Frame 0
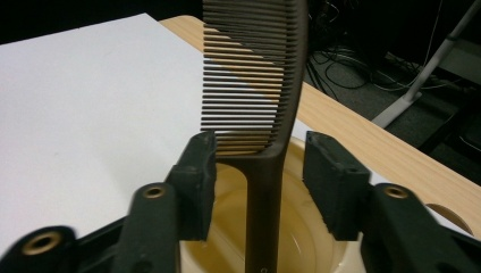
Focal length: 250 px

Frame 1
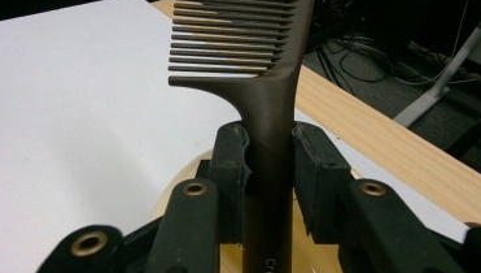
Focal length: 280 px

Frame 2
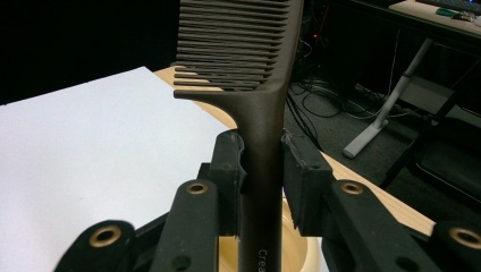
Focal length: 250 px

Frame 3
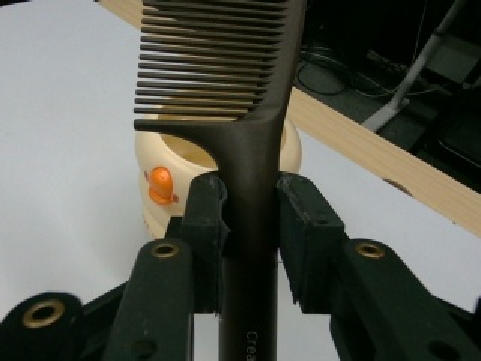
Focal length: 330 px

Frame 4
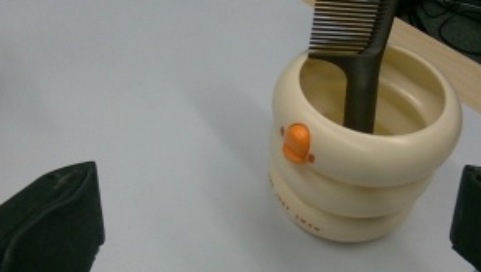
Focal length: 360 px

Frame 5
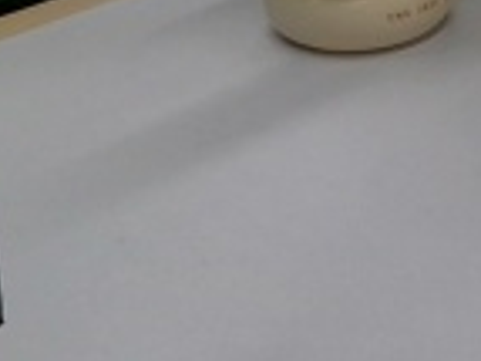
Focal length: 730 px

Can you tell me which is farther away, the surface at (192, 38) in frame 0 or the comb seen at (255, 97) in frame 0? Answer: The surface at (192, 38) in frame 0
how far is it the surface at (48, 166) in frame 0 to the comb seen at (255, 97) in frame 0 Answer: Approx. 22.8 centimetres
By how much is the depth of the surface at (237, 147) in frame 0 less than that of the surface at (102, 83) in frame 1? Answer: 19.1 centimetres
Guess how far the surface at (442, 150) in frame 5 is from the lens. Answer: Approx. 29.4 centimetres
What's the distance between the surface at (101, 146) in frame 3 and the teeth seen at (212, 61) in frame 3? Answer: Approx. 24.7 centimetres
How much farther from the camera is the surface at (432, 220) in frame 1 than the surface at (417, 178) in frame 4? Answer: 3.7 centimetres
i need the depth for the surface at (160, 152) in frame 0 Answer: Approx. 24.8 centimetres
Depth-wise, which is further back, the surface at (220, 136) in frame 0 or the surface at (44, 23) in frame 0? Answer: The surface at (44, 23) in frame 0
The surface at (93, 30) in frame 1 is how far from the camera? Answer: Approx. 36.6 centimetres
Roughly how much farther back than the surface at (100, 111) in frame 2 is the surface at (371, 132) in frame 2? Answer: Approx. 105.5 centimetres
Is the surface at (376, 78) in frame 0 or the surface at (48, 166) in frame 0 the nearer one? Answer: The surface at (48, 166) in frame 0
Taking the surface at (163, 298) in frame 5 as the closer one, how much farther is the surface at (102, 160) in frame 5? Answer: Approx. 7.8 centimetres
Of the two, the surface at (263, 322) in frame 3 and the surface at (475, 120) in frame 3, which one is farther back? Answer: The surface at (475, 120) in frame 3
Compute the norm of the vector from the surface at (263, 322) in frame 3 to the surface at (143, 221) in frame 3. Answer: Approx. 18.9 centimetres
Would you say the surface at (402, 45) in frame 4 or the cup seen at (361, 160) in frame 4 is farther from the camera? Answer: The surface at (402, 45) in frame 4
